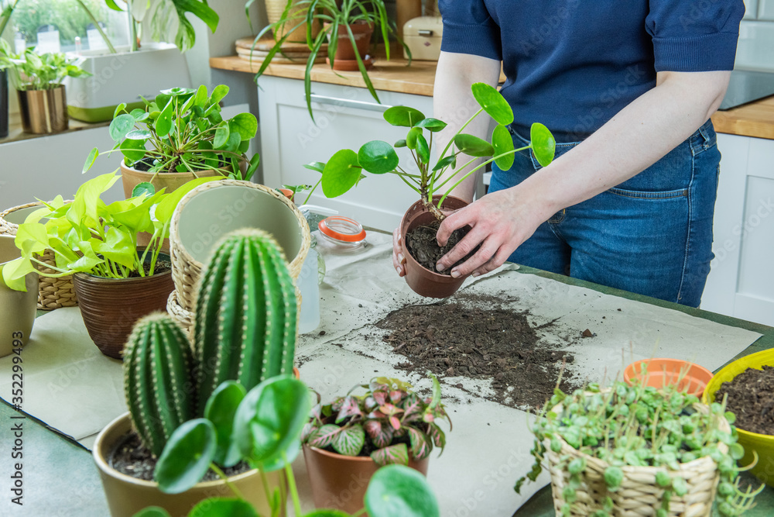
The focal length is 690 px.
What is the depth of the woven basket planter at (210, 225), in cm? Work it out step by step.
Endpoints: (189, 192), (188, 331)
Real span ≈ 16.5 cm
Apparent span = √((189 − 188)² + (331 − 192)²) = 139 px
Depth = focal length × real span / apparent span = 690 × 16.5 / 139 = 81.9 cm
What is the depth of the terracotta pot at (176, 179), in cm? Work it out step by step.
Endpoints: (120, 165), (220, 174)
Real span ≈ 15.1 cm
Apparent span = √((220 − 120)² + (174 − 165)²) = 100 px
Depth = focal length × real span / apparent span = 690 × 15.1 / 100 = 104.2 cm
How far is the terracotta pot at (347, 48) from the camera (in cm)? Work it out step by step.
Endpoints: (354, 23), (354, 71)
Real span ≈ 16.9 cm
Apparent span = 71 − 23 = 48 px
Depth = focal length × real span / apparent span = 690 × 16.9 / 48 = 242.9 cm
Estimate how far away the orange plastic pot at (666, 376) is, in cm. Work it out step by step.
Endpoints: (627, 366), (707, 383)
Real span ≈ 9.1 cm
Apparent span = √((707 − 627)² + (383 − 366)²) = 82 px
Depth = focal length × real span / apparent span = 690 × 9.1 / 82 = 76.6 cm
